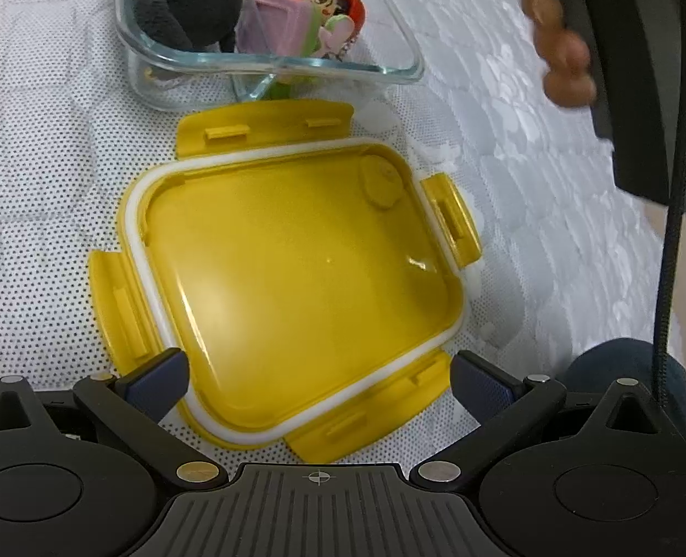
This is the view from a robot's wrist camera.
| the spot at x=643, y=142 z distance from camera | 9.8cm |
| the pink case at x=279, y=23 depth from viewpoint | 20.5cm |
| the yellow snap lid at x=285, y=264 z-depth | 20.4cm |
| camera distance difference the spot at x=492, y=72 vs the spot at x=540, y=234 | 5.7cm |
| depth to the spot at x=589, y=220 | 45.4cm |
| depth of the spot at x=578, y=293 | 38.3cm |
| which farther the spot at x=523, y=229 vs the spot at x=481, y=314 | The spot at x=523, y=229 |
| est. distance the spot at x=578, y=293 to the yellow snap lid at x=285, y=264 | 33.2cm |
